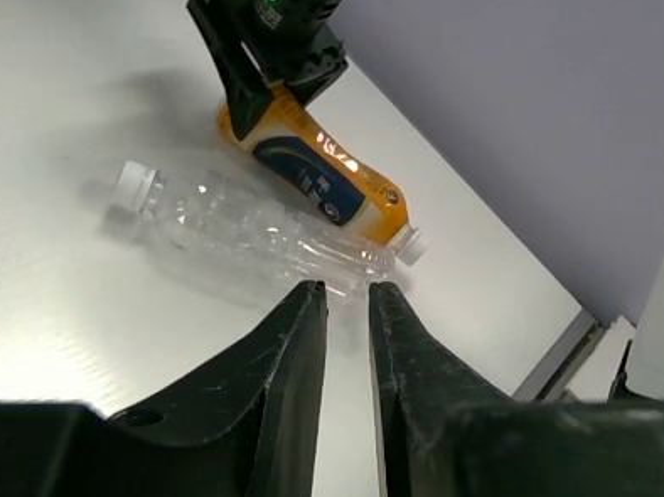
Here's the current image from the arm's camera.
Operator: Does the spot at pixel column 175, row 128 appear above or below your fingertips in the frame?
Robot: Above
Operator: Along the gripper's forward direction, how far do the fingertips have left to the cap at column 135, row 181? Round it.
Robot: 22 centimeters
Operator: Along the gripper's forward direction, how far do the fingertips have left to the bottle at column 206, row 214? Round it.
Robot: 24 centimeters
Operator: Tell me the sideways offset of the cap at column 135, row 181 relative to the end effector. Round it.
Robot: Left by 15 centimeters
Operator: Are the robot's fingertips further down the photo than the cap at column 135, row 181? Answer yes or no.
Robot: Yes
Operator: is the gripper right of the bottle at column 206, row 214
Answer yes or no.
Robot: Yes
